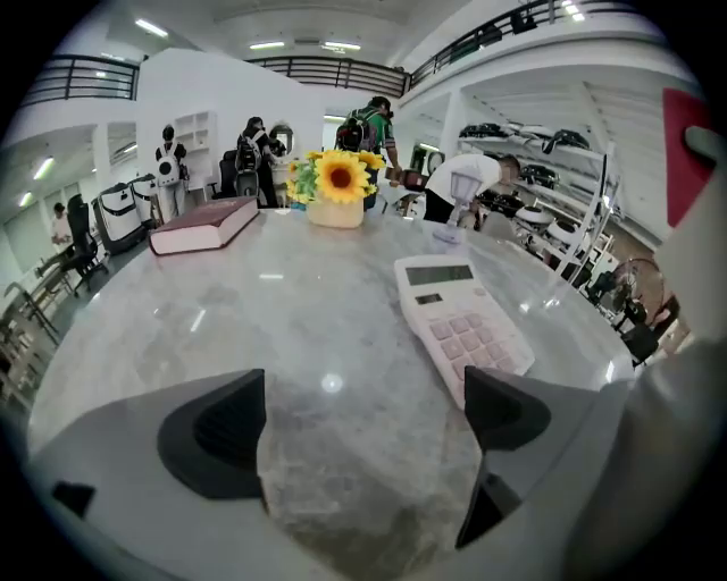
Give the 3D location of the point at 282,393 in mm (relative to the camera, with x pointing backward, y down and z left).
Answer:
(-97, 70, 56)

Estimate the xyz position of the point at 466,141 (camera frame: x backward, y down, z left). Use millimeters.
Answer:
(-1714, -1993, -1348)

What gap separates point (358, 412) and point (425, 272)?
0.137 m

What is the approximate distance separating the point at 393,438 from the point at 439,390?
4.9cm

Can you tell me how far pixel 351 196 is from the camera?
0.932 feet

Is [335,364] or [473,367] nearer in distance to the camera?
[473,367]

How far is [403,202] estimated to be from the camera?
5.809 ft

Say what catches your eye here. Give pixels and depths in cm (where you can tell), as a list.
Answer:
- dark red hardback book (205, 225)
- yellow sunflower arrangement (339, 182): 28.1 cm
- glossy grey marbled tabletop (227, 318): 13.4 cm
- pale pink flat desk calculator (459, 325): 13.9 cm

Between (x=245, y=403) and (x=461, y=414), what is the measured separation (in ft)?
0.450

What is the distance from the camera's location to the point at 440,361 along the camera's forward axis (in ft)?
0.379

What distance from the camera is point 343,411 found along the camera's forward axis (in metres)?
0.095

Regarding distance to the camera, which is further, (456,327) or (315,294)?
(315,294)

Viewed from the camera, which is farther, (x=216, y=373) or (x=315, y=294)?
(x=315, y=294)

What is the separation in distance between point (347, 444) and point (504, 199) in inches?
92.43

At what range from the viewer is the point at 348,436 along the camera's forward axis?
0.272 feet

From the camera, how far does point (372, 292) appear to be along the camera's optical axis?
0.639 feet

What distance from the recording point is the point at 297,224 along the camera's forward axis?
34.1 cm

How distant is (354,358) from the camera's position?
12.7cm
